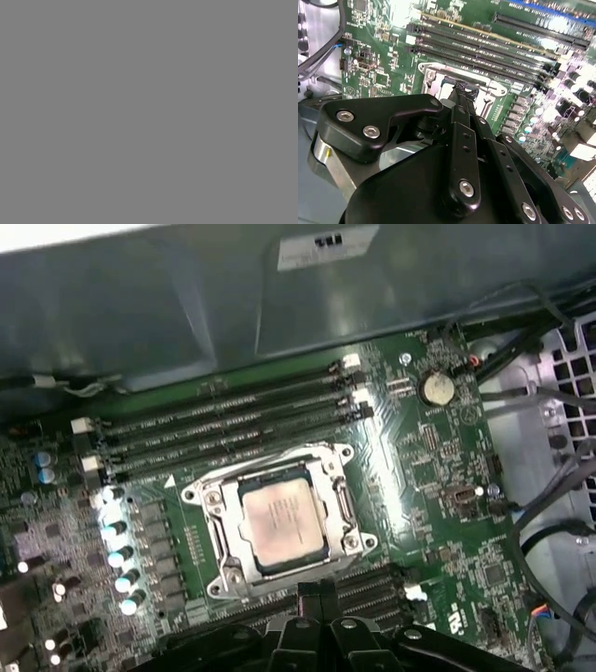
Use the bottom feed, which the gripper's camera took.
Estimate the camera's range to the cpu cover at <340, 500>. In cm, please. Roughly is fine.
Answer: It's roughly 22cm from the lens.
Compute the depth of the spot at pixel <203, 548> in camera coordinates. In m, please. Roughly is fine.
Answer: The depth is 0.21m.
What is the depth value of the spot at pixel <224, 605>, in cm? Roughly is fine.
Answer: Close to 21cm.
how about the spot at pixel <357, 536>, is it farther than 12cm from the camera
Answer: Yep
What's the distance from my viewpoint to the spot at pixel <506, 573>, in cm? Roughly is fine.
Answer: Around 24cm.
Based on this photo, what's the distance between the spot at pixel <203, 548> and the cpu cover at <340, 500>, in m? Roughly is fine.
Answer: About 0.08m.
